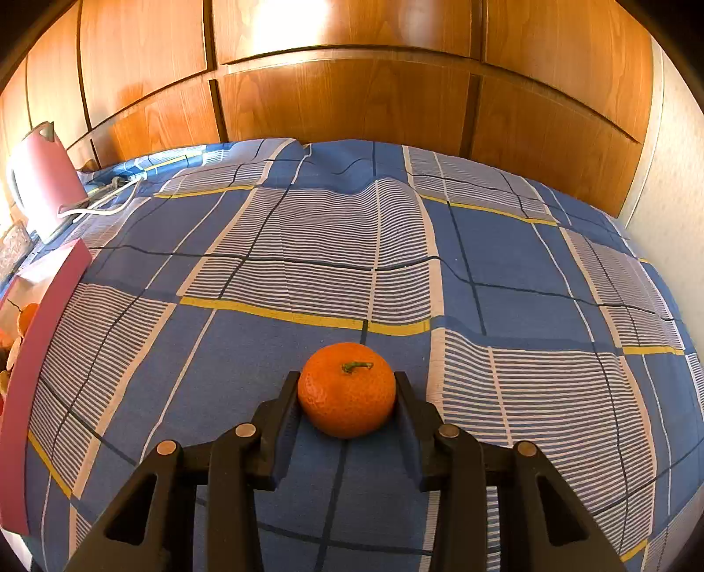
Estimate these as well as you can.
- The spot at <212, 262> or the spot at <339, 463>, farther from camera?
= spot at <212, 262>
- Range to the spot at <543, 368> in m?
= 0.125
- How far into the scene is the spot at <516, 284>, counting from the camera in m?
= 0.171
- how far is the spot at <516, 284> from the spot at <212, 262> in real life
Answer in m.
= 0.230
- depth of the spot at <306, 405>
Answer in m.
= 0.099
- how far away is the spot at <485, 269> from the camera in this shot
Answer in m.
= 0.180
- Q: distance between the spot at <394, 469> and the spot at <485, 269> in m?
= 0.152
